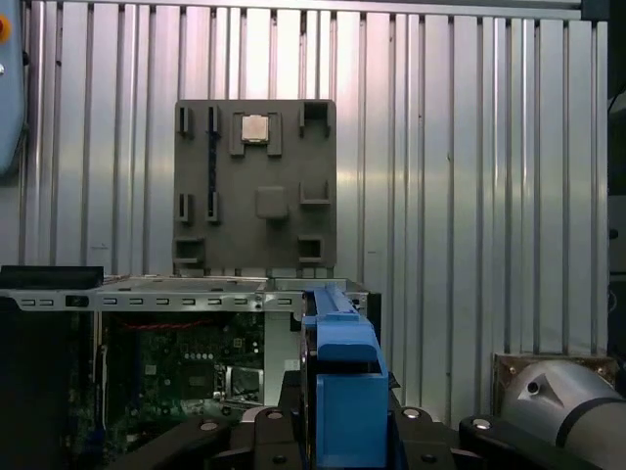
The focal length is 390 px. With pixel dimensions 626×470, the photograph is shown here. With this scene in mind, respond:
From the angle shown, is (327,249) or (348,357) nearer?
(348,357)

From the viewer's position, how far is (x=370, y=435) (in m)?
0.111

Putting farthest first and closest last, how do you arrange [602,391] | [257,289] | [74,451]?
[74,451] > [602,391] > [257,289]

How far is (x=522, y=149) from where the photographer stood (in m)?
0.524

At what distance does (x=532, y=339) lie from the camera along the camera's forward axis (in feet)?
1.696

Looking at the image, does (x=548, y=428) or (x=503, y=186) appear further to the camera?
(x=503, y=186)

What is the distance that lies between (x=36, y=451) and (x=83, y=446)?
70 mm

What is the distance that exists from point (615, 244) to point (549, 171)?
619 millimetres

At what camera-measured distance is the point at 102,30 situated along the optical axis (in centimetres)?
50.6

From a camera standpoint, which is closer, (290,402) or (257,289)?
(290,402)

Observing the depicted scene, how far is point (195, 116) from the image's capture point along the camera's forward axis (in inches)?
19.60

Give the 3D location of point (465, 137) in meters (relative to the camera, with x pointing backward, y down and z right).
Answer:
(-0.521, -0.137, 0.208)

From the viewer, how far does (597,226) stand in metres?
0.524

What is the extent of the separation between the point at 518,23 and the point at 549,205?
251 mm

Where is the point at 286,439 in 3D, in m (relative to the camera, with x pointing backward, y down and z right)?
(-0.099, 0.051, -0.006)

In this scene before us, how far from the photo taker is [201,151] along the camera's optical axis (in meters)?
0.499

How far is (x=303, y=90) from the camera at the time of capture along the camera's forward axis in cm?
51.3

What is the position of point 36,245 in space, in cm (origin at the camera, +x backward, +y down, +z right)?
(-49.8, 0.7, -35.5)

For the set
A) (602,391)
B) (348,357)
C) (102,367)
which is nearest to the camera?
(348,357)

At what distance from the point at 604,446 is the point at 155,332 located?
1.639 feet

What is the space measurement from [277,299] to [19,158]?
41.0 cm

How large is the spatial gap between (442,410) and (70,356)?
0.480 meters

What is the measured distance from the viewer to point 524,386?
0.484 metres
